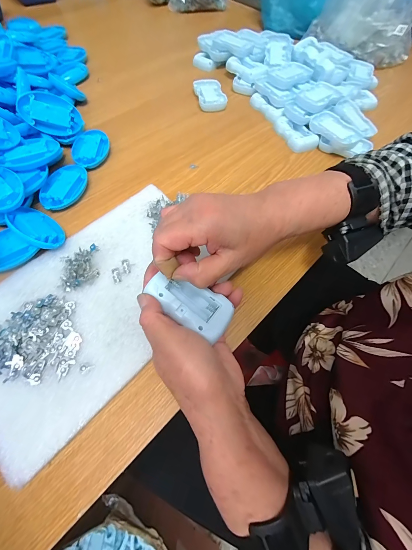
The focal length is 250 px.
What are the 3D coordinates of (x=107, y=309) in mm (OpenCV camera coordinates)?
(-111, 38, 282)

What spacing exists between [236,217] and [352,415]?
0.698ft

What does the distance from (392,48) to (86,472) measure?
967mm

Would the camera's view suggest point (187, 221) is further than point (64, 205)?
No

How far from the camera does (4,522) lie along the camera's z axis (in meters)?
0.211

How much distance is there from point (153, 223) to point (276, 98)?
0.371 m

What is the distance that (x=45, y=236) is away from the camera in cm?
30.0

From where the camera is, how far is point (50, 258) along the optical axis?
307 millimetres

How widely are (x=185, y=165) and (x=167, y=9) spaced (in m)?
0.663

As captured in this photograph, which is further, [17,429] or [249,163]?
[249,163]

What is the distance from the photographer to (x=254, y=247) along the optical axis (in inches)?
8.62

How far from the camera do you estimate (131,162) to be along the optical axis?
412mm

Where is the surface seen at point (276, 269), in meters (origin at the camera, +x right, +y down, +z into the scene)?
(0.093, -0.008, 0.324)

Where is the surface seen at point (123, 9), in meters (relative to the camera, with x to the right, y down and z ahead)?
(-0.254, -0.818, 0.738)

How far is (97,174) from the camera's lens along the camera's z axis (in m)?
0.389

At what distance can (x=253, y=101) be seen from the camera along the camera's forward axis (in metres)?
0.495

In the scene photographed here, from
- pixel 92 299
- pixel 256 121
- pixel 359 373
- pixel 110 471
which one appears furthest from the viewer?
pixel 256 121

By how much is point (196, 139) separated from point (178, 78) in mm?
225

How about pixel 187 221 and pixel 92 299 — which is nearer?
pixel 187 221

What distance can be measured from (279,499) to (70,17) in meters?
1.198

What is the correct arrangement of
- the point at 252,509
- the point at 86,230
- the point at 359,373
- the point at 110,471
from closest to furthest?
the point at 252,509 < the point at 110,471 < the point at 359,373 < the point at 86,230

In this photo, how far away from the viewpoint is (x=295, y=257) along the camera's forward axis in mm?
334

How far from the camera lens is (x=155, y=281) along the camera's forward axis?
9.38 inches
